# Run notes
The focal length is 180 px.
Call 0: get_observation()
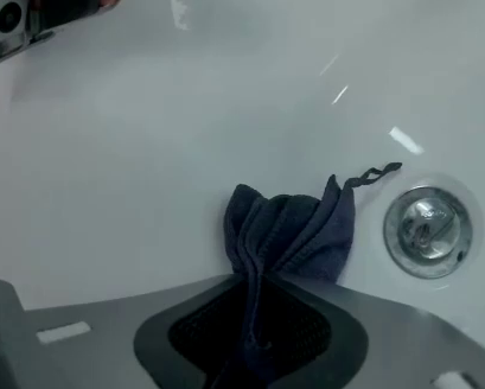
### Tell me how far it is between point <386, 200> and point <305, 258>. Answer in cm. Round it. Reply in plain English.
8 cm or so.

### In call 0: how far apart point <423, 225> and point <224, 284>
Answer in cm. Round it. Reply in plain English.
Estimated: 14 cm.

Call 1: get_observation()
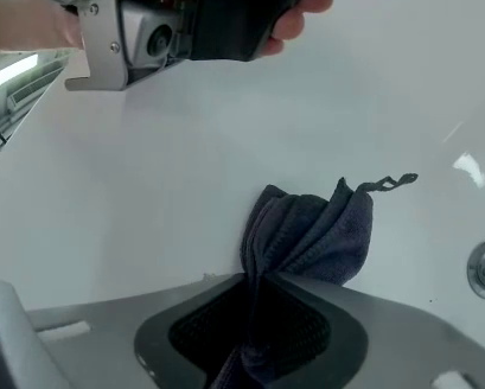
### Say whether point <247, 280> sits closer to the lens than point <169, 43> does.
No.

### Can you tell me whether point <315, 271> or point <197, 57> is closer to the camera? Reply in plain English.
Point <197, 57> is nearer.

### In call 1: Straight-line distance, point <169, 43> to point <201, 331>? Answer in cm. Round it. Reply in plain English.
About 14 cm.

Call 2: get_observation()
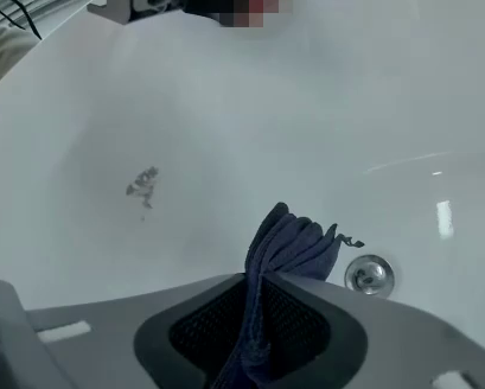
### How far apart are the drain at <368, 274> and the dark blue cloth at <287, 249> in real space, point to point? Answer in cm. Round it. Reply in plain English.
I'd say 18 cm.

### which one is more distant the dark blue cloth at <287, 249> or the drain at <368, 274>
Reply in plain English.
It would be the drain.

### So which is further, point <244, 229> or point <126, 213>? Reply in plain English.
Point <244, 229> is further away.

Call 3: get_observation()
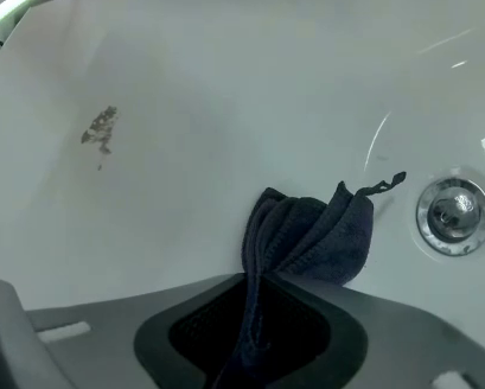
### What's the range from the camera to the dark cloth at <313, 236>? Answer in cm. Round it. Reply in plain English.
That's 11 cm.

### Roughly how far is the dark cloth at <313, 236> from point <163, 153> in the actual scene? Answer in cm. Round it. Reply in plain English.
About 12 cm.

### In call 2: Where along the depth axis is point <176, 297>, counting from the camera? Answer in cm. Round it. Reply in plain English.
About 8 cm.

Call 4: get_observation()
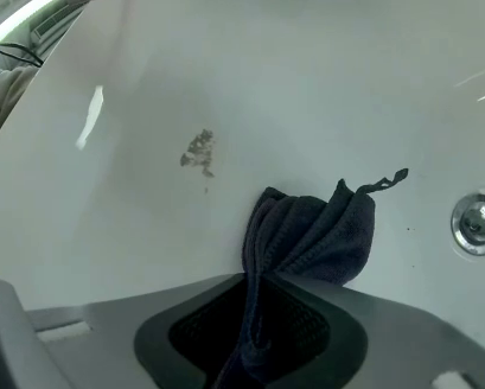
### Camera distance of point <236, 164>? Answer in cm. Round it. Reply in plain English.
Estimated at 14 cm.

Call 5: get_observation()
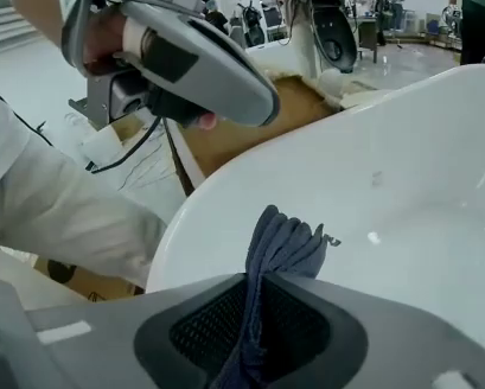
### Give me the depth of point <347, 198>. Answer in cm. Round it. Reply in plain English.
It's about 50 cm away.

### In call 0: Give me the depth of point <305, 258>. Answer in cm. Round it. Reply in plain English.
Close to 11 cm.

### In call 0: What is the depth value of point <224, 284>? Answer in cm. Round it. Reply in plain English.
Estimated at 9 cm.

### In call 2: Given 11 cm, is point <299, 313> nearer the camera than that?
Yes.

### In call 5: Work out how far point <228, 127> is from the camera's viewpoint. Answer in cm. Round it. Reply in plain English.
Its depth is about 37 cm.

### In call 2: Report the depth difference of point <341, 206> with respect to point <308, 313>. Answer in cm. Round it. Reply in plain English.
It's 16 cm farther away.

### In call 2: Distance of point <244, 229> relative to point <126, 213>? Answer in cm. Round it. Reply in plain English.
It comes to 12 cm.

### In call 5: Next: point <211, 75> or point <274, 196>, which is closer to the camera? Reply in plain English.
I'd say point <211, 75>.

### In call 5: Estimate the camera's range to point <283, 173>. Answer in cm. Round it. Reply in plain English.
Depth: 42 cm.

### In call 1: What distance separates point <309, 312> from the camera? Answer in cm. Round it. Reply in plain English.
I'd estimate 6 cm.

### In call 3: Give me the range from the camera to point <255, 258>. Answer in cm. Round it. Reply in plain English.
Around 11 cm.

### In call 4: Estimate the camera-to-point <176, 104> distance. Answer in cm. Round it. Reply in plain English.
It's about 14 cm away.

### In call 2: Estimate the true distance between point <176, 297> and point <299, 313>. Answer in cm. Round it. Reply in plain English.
Looks like 6 cm.

